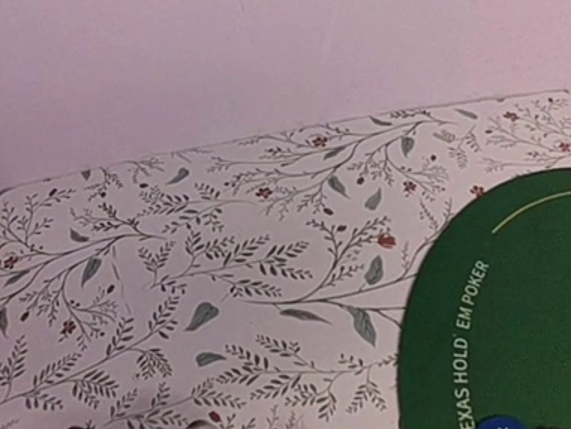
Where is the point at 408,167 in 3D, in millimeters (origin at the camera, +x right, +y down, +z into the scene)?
(126, -48, 510)

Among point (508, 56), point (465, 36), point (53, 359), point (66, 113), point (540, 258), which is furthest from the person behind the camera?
point (508, 56)

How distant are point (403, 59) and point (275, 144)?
166mm

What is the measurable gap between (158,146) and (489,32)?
0.384m

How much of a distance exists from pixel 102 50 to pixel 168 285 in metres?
0.221

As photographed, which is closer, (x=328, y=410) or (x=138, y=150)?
(x=328, y=410)

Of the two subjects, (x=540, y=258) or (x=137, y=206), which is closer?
(x=540, y=258)

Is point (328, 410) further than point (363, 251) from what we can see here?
No

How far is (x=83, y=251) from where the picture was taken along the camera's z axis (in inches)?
17.85

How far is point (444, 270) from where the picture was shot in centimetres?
42.2

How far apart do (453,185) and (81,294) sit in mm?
367

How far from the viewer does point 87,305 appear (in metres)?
0.415

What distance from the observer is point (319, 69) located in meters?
0.505

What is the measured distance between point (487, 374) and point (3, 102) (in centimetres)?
49.6

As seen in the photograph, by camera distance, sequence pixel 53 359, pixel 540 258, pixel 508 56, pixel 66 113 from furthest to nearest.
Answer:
pixel 508 56
pixel 66 113
pixel 540 258
pixel 53 359

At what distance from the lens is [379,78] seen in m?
0.530

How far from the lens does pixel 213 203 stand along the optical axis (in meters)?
0.487

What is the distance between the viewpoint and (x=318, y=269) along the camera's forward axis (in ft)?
1.416

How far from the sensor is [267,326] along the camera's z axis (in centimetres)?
39.8

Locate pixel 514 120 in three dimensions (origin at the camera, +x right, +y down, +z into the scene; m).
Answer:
(0.271, -0.111, 0.556)

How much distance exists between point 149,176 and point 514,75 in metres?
0.445

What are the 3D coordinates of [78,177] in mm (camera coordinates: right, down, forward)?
(-223, -39, 519)

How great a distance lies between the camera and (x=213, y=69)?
47.9 centimetres
